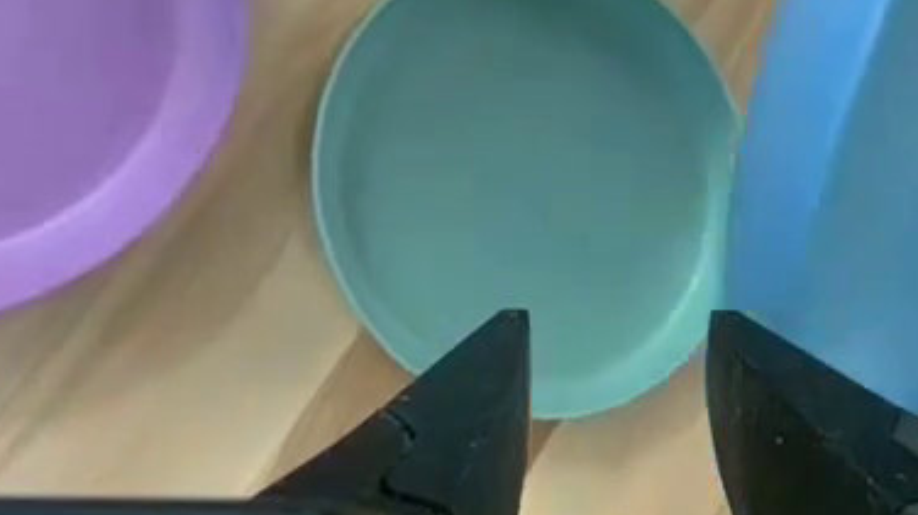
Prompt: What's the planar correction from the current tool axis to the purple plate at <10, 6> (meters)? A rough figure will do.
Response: 0.19 meters left, then 0.03 meters up.

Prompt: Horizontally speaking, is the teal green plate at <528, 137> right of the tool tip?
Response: No.

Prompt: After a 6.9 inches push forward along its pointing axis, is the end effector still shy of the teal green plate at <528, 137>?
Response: Yes.

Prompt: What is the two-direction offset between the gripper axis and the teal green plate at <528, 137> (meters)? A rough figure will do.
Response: 0.02 meters left, then 0.03 meters down.

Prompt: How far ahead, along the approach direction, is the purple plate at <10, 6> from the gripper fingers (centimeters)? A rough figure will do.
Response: 17 centimeters.

